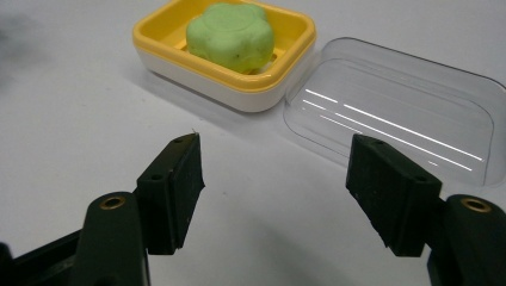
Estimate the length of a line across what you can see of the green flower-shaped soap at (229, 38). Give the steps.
Actual size ≈ 6.3 cm
Opposite edges: (186, 38), (273, 38)
Size in pixels = 273 - 186 = 87 px
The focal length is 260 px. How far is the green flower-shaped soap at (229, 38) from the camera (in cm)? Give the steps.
Distance from the camera = focal length × actual size / size in pixels = 260 × 6.3 / 87 = 18.8 cm
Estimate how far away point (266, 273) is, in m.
0.130
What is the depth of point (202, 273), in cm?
13.1
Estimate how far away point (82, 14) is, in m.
0.290
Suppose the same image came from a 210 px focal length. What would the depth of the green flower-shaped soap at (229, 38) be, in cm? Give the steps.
Distance from the camera = focal length × actual size / size in pixels = 210 × 6.3 / 87 = 15.2 cm
